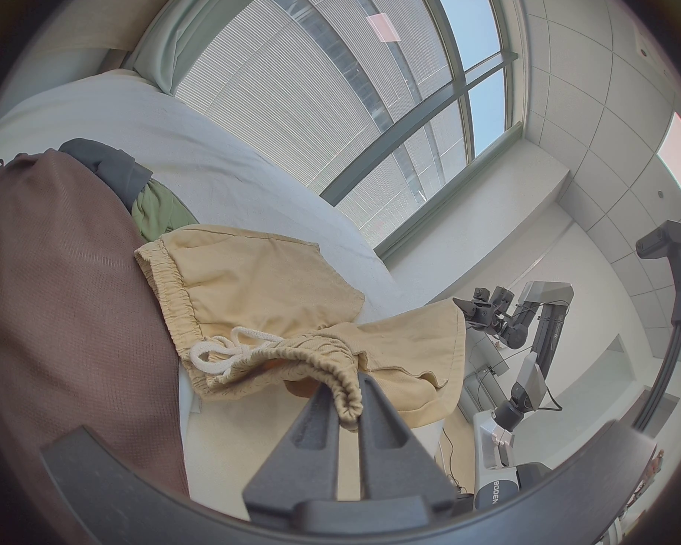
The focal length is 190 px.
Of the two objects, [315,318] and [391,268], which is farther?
[391,268]

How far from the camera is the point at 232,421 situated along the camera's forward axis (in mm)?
137

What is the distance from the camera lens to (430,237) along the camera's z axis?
208.7 centimetres

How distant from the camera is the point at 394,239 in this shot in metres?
2.165

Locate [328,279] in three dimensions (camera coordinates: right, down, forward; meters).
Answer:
(-0.032, 0.018, 0.498)

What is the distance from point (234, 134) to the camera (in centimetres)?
88.2

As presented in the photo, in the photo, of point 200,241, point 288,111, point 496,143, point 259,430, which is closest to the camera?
point 259,430

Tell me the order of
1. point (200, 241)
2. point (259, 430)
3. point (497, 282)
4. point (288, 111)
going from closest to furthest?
point (259, 430) < point (200, 241) < point (288, 111) < point (497, 282)

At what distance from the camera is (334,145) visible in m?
1.267

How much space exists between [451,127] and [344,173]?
1.234 metres

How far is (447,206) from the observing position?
2004 millimetres

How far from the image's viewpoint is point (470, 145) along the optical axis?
1.692 meters

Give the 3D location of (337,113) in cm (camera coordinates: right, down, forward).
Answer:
(-2.6, -107.7, 107.4)

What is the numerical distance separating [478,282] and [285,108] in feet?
9.217

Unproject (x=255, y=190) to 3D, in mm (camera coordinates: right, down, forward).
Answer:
(-259, -250, 533)

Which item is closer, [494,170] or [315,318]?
[315,318]

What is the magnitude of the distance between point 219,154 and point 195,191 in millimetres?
313

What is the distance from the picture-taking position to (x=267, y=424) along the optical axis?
0.508 feet

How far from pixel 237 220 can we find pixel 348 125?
1294 millimetres

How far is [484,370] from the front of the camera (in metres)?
1.769

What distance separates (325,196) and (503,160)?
2.211 m

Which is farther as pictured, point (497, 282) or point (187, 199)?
point (497, 282)

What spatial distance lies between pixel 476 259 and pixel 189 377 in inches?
91.42
